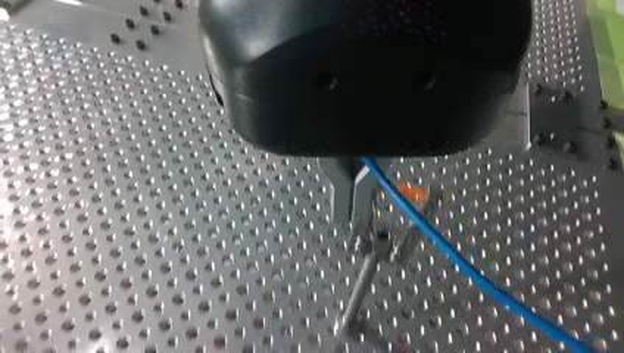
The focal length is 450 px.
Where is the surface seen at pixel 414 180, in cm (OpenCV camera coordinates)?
(8.8, -0.9, 40.4)

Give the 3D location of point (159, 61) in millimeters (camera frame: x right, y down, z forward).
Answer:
(-166, -137, 473)

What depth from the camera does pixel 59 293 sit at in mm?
315

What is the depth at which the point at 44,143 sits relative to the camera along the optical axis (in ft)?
1.287

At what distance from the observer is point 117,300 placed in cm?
31.4

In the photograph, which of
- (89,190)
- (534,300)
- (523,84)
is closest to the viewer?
(534,300)

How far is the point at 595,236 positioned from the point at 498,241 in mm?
89

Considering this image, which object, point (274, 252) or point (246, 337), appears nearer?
point (246, 337)

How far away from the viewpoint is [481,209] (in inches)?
15.36

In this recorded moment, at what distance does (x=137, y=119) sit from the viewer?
16.51 inches

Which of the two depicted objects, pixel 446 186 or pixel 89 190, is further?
pixel 446 186

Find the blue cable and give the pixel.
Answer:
[442, 246]

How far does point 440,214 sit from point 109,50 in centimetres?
37.8

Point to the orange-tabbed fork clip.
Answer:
[414, 194]

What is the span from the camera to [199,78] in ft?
1.523

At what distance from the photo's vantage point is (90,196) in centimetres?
36.4

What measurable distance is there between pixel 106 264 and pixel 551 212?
0.368 meters

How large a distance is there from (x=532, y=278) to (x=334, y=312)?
0.527ft

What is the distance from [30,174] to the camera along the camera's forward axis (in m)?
0.372

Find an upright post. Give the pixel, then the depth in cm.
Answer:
(359, 283), 26.4 cm
